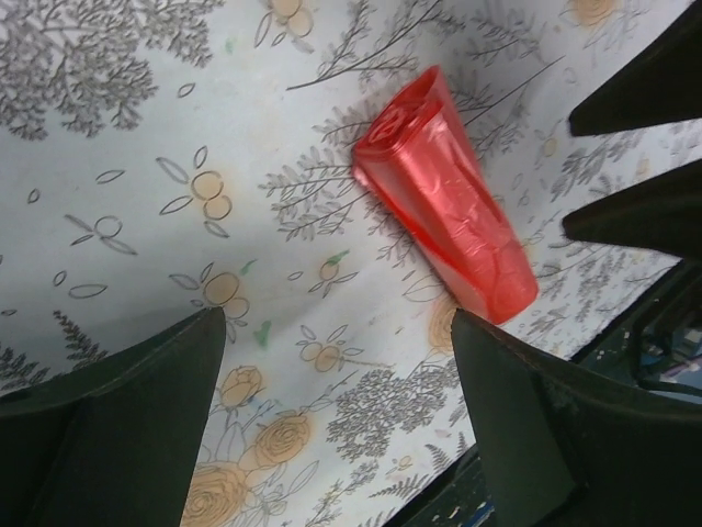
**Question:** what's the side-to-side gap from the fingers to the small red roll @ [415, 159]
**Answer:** 2.6 cm to the right

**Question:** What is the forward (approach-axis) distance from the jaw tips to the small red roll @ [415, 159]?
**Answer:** 4.0 cm

